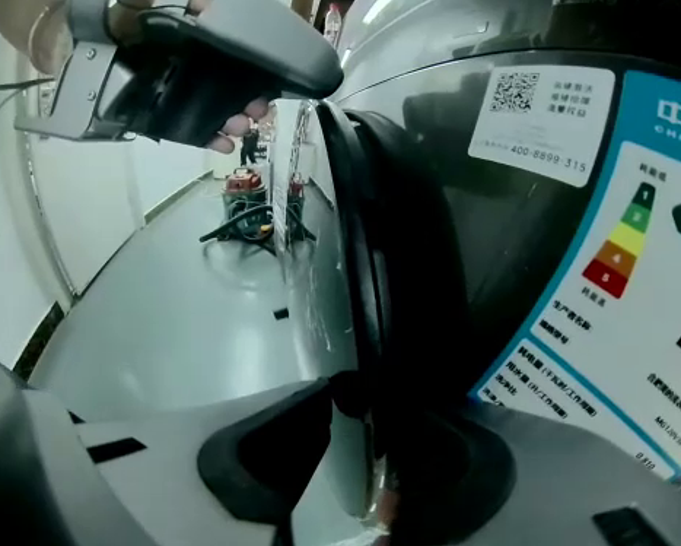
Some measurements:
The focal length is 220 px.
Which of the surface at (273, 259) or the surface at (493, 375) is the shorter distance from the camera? The surface at (493, 375)
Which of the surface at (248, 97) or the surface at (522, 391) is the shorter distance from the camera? The surface at (522, 391)
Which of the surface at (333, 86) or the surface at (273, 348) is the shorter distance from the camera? The surface at (333, 86)
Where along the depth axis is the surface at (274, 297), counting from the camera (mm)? 1049 mm
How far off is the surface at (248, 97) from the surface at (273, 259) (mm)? 1273 mm
